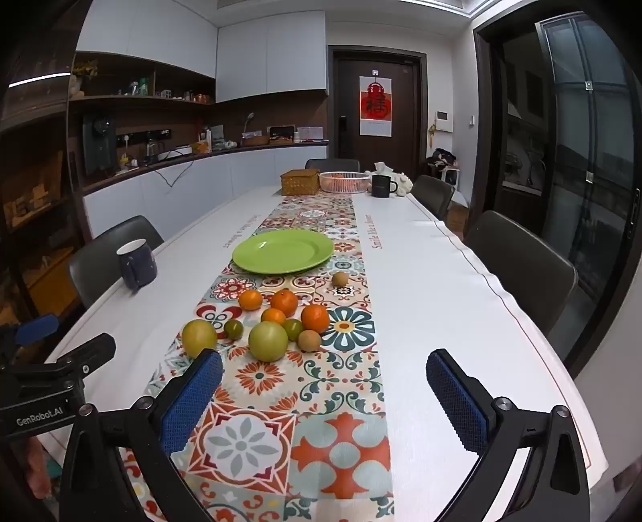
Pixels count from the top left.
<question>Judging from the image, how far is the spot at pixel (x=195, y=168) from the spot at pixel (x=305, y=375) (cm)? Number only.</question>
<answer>171.5</answer>
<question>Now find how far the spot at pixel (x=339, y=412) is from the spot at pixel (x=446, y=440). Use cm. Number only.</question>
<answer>11.7</answer>
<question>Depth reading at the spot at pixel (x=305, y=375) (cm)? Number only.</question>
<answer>27.2</answer>
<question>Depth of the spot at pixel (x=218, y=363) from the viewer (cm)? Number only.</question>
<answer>10.2</answer>
